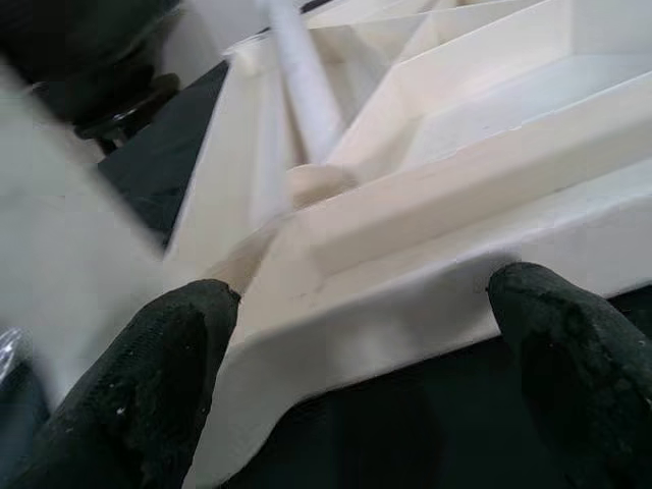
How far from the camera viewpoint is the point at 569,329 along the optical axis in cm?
7.1

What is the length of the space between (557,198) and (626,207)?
14 millimetres

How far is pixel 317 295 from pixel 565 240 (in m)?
0.064

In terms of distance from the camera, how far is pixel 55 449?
0.178 feet

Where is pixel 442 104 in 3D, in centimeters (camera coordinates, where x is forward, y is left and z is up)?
(23.3, -6.5, 7.7)

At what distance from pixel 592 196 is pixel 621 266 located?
0.023 meters

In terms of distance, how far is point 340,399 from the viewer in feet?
0.418

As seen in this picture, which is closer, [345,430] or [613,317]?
[613,317]

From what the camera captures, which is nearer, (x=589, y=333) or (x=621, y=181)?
(x=589, y=333)

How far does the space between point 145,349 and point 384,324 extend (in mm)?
64

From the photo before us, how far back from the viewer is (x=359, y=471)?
116mm

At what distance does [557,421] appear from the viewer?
0.074 meters

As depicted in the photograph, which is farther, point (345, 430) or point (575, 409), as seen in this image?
point (345, 430)

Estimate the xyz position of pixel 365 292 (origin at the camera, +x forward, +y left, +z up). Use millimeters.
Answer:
(103, -10, -13)

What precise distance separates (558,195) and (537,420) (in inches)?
2.23

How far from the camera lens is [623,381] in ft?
0.197

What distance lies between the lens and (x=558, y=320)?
0.242ft

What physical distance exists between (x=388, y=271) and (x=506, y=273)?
30mm

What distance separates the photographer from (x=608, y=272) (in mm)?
107

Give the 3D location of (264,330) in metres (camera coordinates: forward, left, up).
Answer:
(0.108, 0.016, -0.024)

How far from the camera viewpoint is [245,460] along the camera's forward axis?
11.9 centimetres
